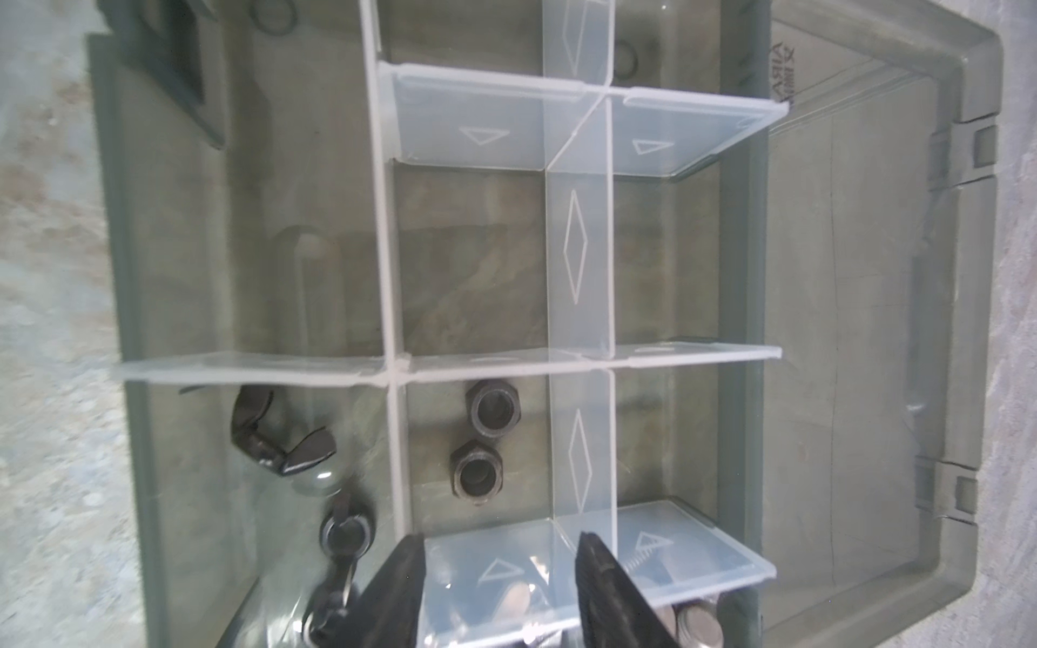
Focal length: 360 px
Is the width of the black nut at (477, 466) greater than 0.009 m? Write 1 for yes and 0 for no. 1
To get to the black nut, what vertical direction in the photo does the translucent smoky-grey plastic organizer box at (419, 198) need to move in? down
